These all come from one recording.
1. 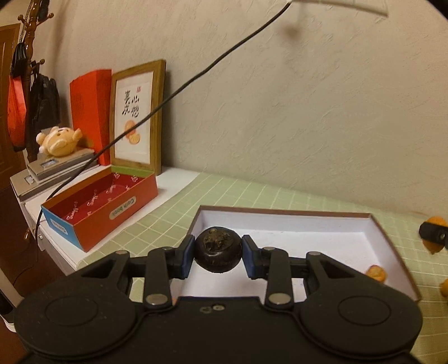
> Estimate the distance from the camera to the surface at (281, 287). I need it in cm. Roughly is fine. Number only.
7
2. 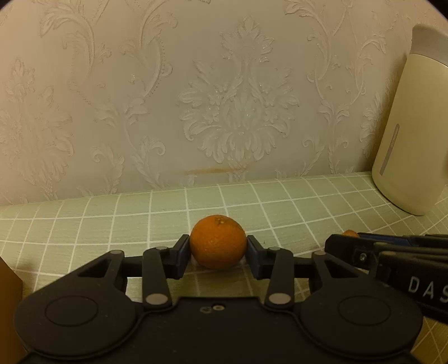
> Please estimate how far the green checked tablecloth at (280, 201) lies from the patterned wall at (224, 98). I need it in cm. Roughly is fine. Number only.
12
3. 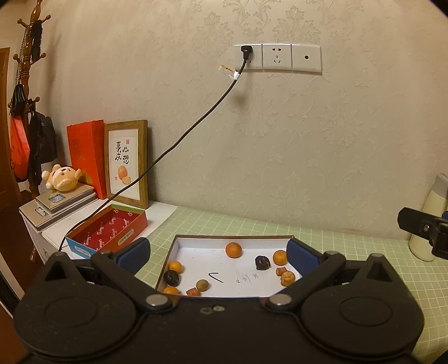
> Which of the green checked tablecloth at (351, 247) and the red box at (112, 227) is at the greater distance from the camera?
red box
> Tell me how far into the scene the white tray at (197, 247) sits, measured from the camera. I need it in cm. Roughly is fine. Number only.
57
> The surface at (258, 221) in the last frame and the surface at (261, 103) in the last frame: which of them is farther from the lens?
surface at (258, 221) in the last frame
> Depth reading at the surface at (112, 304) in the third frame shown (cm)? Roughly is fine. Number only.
5
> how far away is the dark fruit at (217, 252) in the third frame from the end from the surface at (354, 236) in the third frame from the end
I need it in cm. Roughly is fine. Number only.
33
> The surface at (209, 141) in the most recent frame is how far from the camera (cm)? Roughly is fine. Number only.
70
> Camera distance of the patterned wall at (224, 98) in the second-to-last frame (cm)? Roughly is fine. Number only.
20
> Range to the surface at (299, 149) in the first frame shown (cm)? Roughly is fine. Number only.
48
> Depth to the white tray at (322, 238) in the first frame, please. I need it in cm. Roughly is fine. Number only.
34
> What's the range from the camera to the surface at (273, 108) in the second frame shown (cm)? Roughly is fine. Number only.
22
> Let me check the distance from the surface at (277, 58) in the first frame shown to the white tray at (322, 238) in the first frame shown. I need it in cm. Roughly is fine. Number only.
41
